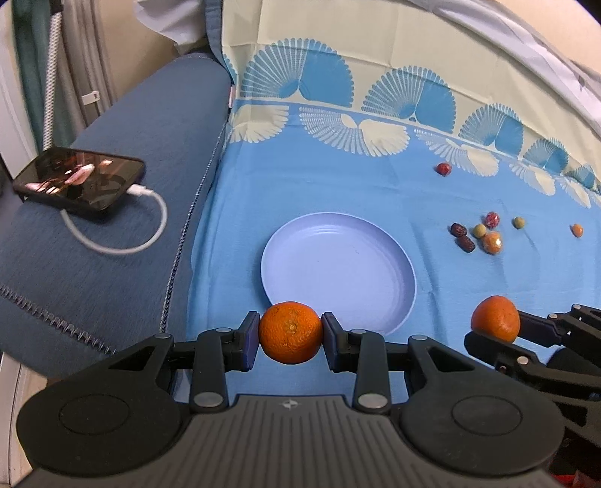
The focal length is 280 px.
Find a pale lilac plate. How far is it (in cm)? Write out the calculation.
Location: (338, 263)
Edges: (266, 244), (415, 294)
Span in pixels = √((415 − 266)² + (294 − 244)²) = 157 px
True span ≈ 20.1 cm
Depth = focal length × true span / span in pixels = 280 × 20.1 / 157 = 35.8 cm
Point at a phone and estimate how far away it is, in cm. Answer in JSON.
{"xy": [81, 178], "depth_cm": 19.9}
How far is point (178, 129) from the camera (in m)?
0.33
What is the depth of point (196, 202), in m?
0.38
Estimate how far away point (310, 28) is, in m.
0.47
